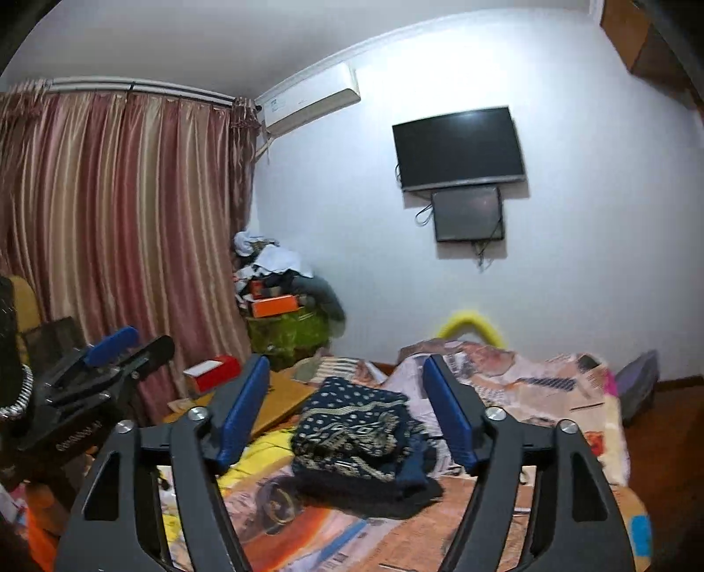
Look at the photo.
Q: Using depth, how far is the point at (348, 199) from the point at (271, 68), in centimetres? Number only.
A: 131.8
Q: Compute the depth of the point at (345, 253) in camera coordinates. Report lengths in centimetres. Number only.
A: 185.0
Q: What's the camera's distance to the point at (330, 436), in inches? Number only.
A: 16.0
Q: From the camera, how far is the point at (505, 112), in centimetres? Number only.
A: 104.1
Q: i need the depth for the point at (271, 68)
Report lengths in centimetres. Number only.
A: 155.4
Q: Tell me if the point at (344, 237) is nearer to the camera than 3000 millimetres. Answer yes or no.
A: yes
